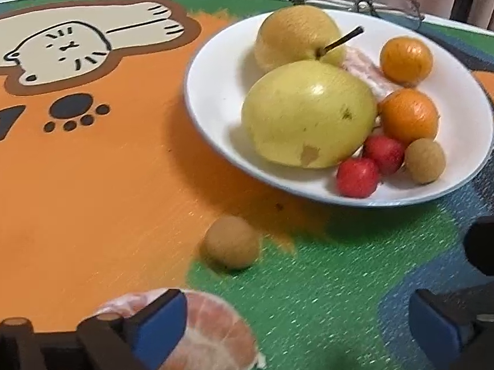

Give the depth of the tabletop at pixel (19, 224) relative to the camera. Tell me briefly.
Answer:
Around 22.0 cm.
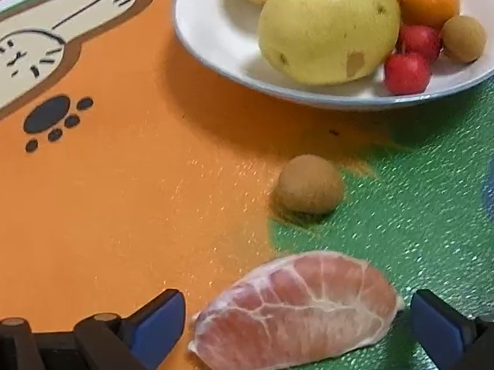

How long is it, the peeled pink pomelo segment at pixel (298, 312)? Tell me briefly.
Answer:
Best guess, 7.7 cm.
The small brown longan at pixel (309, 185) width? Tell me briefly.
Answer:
Around 2.8 cm, I'd say.
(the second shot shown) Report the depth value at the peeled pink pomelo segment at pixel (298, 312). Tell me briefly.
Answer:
It's roughly 14.7 cm from the lens.
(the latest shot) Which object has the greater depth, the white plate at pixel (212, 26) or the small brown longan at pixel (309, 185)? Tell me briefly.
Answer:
My answer is the white plate.
